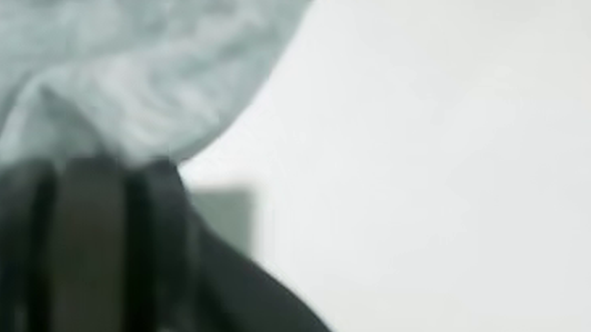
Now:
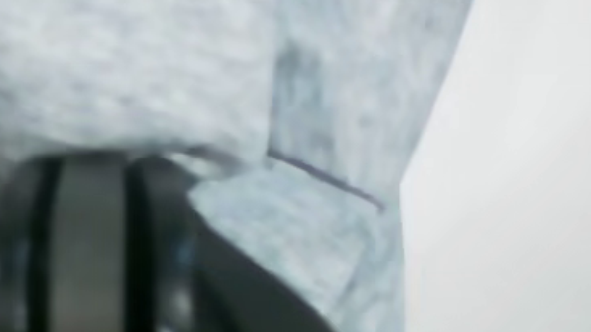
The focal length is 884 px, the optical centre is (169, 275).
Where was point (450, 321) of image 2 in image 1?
out of view
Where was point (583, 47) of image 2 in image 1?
out of view
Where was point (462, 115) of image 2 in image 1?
out of view
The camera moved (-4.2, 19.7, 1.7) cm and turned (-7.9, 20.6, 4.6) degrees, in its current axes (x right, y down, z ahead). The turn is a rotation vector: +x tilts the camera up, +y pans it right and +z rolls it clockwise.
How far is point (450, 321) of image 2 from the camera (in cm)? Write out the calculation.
Match in image 1: out of view, so can't triangulate
Depth by eye ≈ 18.1 cm
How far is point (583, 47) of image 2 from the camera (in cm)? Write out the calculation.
Match in image 1: out of view, so can't triangulate
Depth by eye ≈ 18.2 cm
